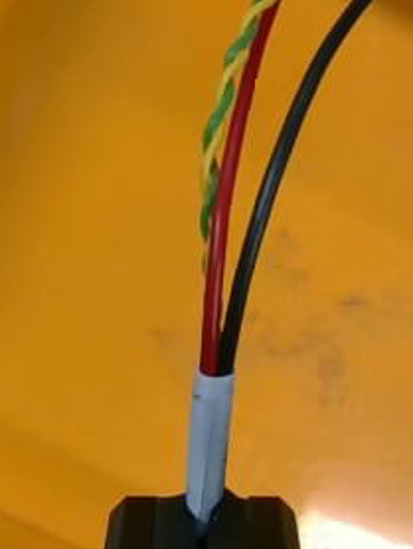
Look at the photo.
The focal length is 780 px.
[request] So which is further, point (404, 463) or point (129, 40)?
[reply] point (404, 463)
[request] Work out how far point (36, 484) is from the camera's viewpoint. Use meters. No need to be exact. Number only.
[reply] 0.34
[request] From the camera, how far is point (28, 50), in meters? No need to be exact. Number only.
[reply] 0.27
